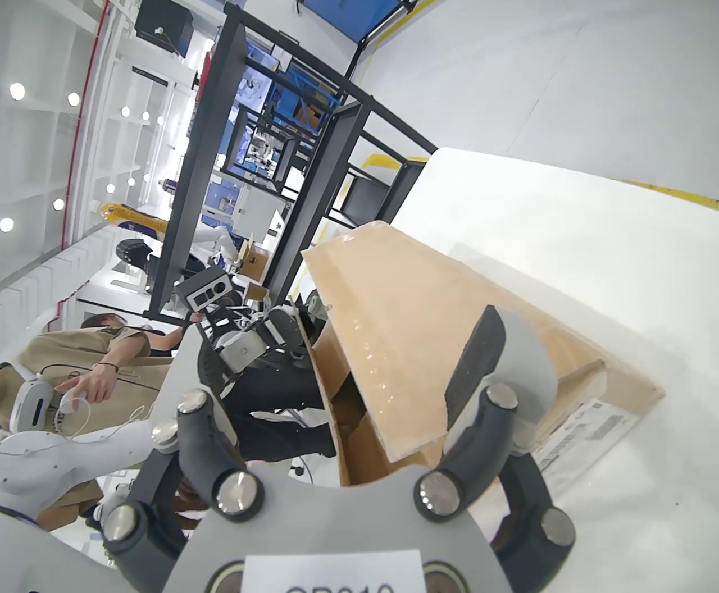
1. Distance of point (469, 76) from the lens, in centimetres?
158.1 centimetres
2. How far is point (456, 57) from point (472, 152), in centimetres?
193.9 centimetres
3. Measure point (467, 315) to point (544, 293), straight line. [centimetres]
19.3 centimetres
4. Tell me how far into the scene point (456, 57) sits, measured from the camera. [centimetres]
175.6 centimetres
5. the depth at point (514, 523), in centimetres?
6.8 centimetres
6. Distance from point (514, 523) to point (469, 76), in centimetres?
217.1 centimetres
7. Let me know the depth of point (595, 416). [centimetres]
16.2 centimetres
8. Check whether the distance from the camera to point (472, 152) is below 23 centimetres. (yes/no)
No
